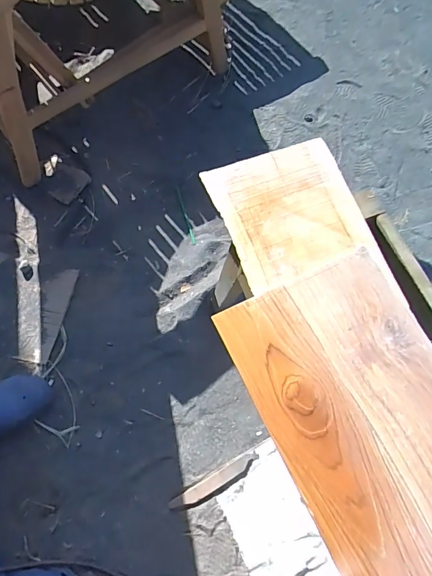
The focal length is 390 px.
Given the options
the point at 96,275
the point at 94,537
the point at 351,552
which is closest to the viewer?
the point at 351,552

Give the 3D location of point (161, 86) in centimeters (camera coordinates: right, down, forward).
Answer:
(-17.4, -63.7, 124.9)

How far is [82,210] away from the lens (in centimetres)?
111.1

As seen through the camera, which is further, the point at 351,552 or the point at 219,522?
the point at 219,522

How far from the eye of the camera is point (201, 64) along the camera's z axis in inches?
50.00

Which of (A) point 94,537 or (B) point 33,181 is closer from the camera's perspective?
(A) point 94,537

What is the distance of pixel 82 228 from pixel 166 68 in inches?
23.89

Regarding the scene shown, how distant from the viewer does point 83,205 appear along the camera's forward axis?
3.657ft

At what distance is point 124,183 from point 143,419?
2.156 feet

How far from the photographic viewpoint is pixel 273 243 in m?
0.591

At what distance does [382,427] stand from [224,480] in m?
0.491

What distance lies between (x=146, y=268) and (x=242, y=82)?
2.270ft

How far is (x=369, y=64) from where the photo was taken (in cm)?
124.4

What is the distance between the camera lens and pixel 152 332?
39.12 inches

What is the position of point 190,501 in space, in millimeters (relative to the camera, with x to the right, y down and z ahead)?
(-55, 468, 860)

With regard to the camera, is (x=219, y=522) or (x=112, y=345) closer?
(x=219, y=522)

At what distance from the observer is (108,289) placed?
1028 mm

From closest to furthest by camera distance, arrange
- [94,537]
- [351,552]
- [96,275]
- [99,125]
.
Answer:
[351,552]
[94,537]
[96,275]
[99,125]

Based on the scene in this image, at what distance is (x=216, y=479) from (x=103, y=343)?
0.415 metres

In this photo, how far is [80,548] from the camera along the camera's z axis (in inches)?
32.81

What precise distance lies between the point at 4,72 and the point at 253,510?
1104 mm

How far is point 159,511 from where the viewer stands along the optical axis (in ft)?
2.832

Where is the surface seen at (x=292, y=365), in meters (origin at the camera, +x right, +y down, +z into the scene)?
(0.102, 0.104, 0.523)
